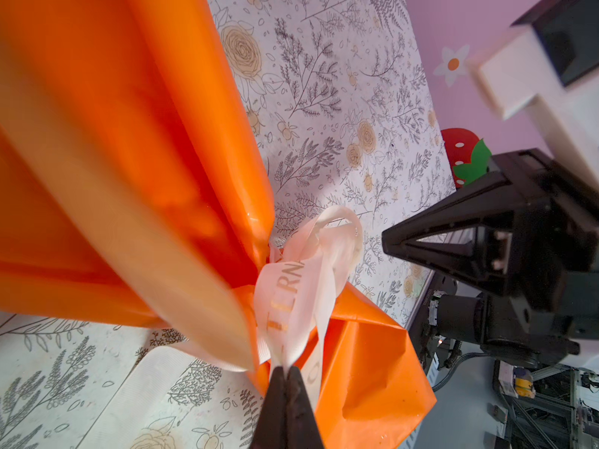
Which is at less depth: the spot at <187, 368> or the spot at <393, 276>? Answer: The spot at <187, 368>
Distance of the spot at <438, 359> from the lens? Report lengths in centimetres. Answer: 42.9 centimetres
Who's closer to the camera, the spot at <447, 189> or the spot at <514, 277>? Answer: The spot at <514, 277>
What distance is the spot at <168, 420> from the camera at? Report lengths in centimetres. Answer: 15.5 centimetres
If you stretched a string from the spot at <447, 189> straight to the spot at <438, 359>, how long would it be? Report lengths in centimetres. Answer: 29.3 centimetres
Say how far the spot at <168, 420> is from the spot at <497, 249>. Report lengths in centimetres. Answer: 23.2 centimetres
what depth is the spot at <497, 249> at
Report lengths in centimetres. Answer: 15.8 centimetres
